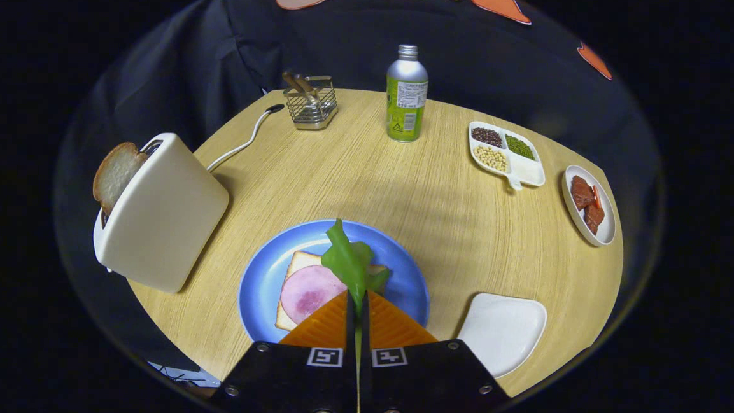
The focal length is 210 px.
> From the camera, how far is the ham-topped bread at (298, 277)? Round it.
8 in
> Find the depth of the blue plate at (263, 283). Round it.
8 in
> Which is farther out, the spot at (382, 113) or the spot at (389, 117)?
the spot at (382, 113)
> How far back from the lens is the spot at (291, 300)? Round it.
7 in
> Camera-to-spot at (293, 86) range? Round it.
11 in
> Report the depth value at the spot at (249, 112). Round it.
19 in
